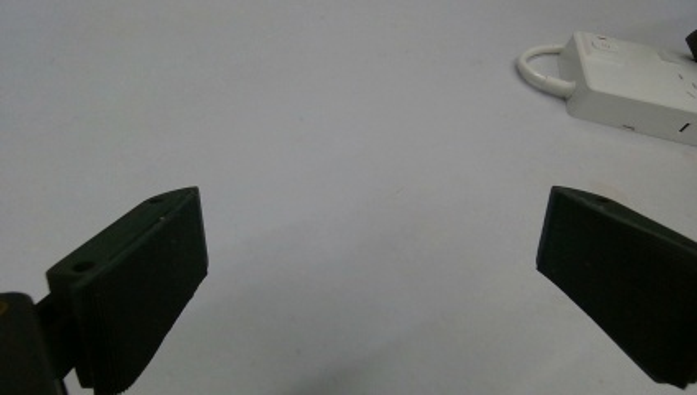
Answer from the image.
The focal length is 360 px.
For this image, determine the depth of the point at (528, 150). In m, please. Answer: It's 0.228 m away.
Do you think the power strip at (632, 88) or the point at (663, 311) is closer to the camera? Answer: The point at (663, 311) is in front.
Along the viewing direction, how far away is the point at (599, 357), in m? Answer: That's 0.151 m.
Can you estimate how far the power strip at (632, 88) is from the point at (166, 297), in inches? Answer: It comes to 12.0 in.
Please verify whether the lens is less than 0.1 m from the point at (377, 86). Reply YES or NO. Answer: NO
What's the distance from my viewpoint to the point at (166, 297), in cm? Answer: About 7.5 cm from the camera.
